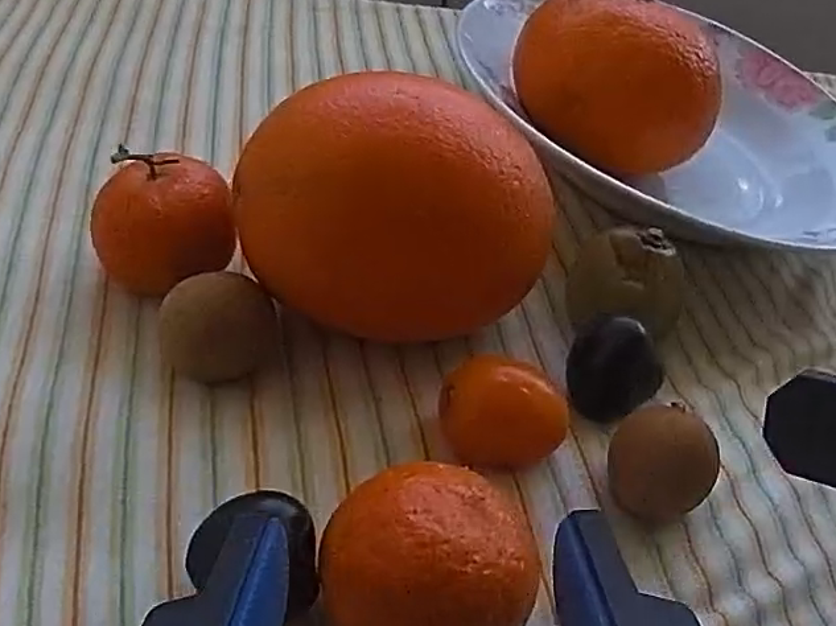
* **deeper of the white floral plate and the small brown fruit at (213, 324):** The white floral plate.
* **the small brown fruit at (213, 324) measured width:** 3 centimetres.
